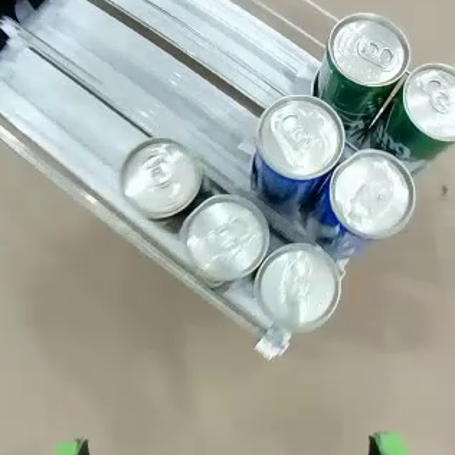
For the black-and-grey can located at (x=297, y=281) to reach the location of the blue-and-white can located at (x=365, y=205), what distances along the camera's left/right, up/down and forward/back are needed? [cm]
3.8 centimetres right; 4.4 centimetres up; 1.9 centimetres back.
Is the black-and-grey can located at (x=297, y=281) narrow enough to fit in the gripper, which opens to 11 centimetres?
Yep.
